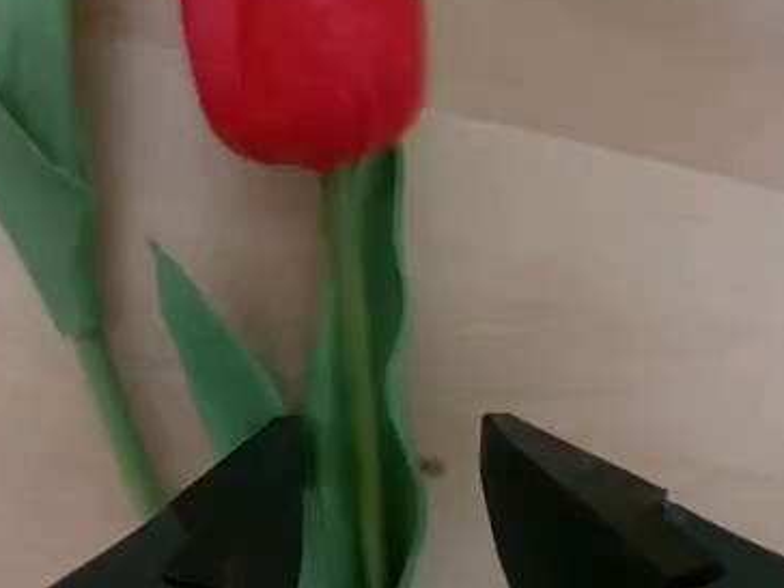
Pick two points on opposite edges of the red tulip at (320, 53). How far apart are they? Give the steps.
Actual size ~ 2.9 cm
Endpoints: (190, 53), (423, 53)
Size in pixels = 423 - 190 = 233 px
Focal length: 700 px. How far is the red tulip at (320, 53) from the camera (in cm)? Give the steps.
Distance = focal length * actual size / size in pixels = 700 * 2.9 / 233 = 8.7 cm
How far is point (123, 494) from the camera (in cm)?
11.2
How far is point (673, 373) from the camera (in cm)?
11.6
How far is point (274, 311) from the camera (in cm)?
11.0
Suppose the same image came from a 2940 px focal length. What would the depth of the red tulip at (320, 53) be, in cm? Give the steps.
Distance = focal length * actual size / size in pixels = 2940 * 2.9 / 233 = 36.6 cm
